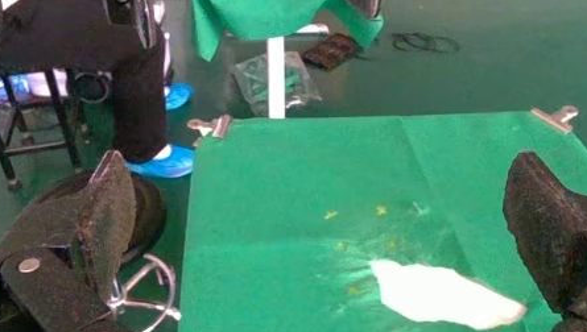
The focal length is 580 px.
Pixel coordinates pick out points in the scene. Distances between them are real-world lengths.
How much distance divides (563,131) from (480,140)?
0.140m

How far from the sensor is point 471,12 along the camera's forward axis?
2848mm

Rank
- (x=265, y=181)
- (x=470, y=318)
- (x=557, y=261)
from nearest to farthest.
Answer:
1. (x=557, y=261)
2. (x=470, y=318)
3. (x=265, y=181)

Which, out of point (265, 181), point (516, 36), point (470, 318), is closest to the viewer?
point (470, 318)

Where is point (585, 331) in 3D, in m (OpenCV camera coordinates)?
(0.041, 0.024, 0.084)

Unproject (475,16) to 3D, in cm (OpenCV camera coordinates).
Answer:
(89.4, -73.9, 281.1)

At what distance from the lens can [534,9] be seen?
2.875m

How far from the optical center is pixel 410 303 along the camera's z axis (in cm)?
63.5

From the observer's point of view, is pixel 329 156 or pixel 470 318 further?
pixel 329 156

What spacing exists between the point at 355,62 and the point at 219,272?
6.268ft

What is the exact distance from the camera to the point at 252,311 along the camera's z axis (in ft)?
2.046

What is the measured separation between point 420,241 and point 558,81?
191.7cm

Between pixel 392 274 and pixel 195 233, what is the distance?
0.241m

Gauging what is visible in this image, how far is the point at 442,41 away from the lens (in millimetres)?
2619

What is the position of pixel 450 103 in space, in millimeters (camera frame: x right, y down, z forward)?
(603, -244, 2225)

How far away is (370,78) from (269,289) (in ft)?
5.984

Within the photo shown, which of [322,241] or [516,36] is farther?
[516,36]

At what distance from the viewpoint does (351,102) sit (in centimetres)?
223.2

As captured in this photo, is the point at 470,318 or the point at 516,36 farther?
the point at 516,36

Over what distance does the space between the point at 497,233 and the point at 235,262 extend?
0.325 m

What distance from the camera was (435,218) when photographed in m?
0.745

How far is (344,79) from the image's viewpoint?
2.351 metres

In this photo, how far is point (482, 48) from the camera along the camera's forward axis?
2571 mm
